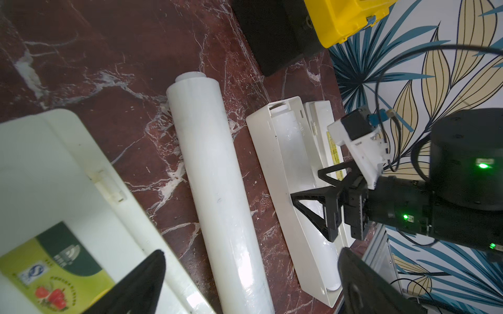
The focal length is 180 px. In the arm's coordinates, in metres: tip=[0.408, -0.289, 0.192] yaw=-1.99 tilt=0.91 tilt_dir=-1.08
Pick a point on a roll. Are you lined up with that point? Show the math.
Roll: at (194, 95)
Going straight down, the gripper lands at: (169, 220)
Gap right in the image ~ 0.000 m
Gap up in the image ~ 0.136 m
Image right, in the arm's axes = (cos(yaw), sin(yaw)) = (cos(-1.99), sin(-1.99)) = (-0.407, -0.913)
Image up, in the arm's axes = (-sin(yaw), cos(yaw)) = (0.913, -0.407)
Move = gap right * image right + gap up * image up = 0.000 * (-0.407, -0.913) + 0.136 * (0.913, -0.407) = (0.124, -0.055) m
Goal = tip + move = (0.408, -0.289) + (0.124, -0.055) = (0.532, -0.344) m
Distance to move = sqrt(0.124**2 + (-0.055)**2) = 0.136 m
Lined up (within 0.02 m)? 0.136 >= 0.02, so no
